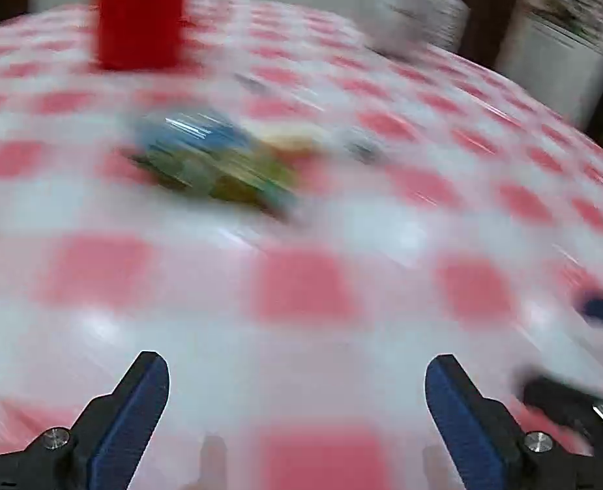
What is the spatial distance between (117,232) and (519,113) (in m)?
0.653

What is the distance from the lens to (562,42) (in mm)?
2405

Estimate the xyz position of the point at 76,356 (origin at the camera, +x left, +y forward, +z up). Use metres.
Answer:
(0.107, 0.164, -0.053)

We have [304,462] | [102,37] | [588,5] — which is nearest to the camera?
[304,462]

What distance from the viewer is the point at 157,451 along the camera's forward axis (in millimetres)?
142

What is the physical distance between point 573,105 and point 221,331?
3517 mm

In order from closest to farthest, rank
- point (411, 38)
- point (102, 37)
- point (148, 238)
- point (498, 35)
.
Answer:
point (148, 238) < point (102, 37) < point (411, 38) < point (498, 35)

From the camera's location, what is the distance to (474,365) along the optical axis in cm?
20.1

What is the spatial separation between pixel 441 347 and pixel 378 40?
0.586 metres

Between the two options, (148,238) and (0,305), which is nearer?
(0,305)

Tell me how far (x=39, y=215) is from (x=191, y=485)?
0.198 metres

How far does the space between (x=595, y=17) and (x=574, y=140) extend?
10.044ft

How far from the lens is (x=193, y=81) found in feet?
1.398

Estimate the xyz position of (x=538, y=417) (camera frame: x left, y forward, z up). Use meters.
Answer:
(-0.131, 0.178, -0.094)

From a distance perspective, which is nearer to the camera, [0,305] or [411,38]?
[0,305]

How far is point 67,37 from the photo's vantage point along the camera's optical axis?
1.732 ft

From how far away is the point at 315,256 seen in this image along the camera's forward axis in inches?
9.59

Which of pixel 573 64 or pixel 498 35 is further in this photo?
pixel 498 35

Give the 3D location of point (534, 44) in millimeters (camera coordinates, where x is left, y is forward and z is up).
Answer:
(-1999, 2706, 1716)

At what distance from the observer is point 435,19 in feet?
2.030

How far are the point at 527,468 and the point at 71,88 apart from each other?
0.488 metres

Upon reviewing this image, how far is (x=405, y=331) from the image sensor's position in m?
0.213

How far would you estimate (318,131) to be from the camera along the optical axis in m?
0.371
